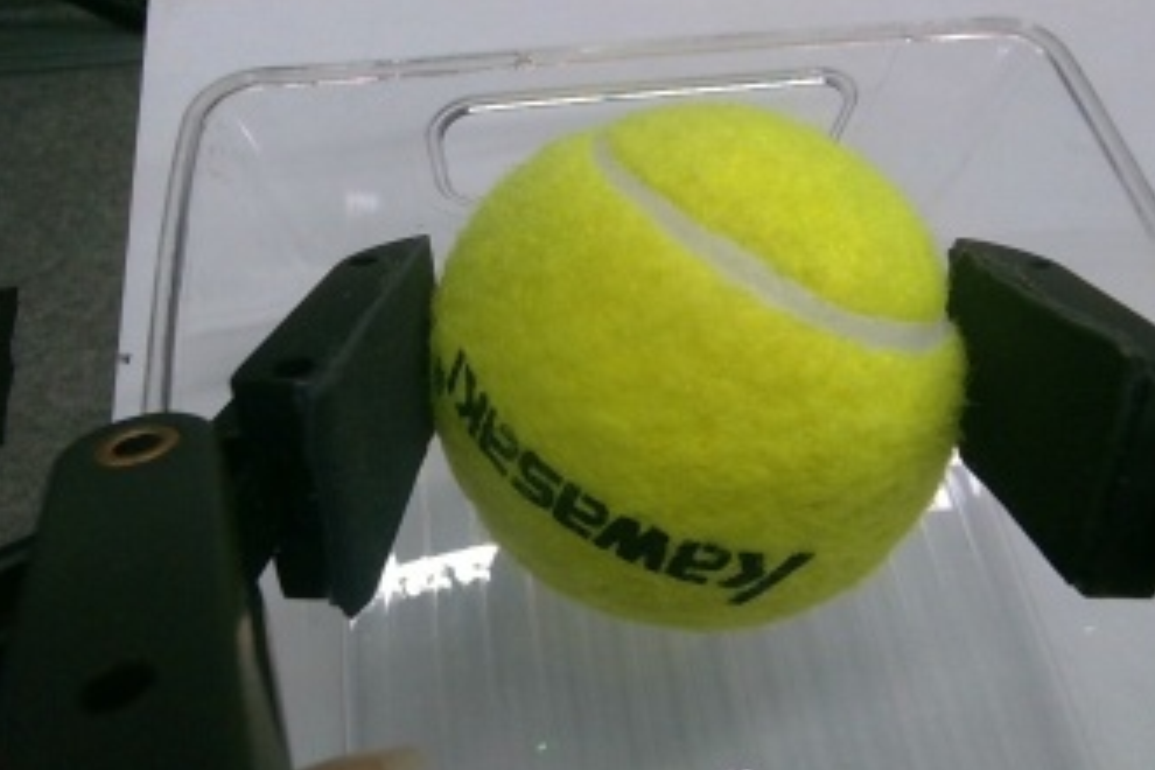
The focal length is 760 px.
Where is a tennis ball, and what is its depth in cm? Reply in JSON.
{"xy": [698, 358], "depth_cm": 8.1}
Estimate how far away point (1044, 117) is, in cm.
15.1
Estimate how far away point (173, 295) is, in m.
0.110
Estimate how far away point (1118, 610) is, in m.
0.176
